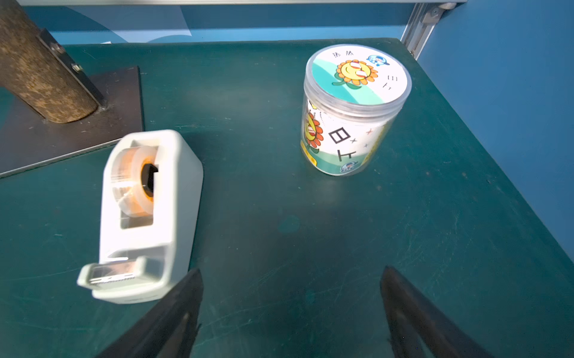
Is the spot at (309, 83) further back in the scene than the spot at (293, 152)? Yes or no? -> No.
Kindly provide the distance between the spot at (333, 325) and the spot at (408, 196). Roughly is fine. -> Roughly 0.14 m in a straight line.
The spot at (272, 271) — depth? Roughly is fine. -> About 0.17 m from the camera.
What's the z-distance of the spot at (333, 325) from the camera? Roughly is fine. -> Around 0.15 m.
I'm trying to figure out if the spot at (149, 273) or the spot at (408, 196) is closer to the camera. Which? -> That would be the spot at (149, 273).
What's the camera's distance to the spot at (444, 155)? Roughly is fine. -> I'd say 0.25 m.
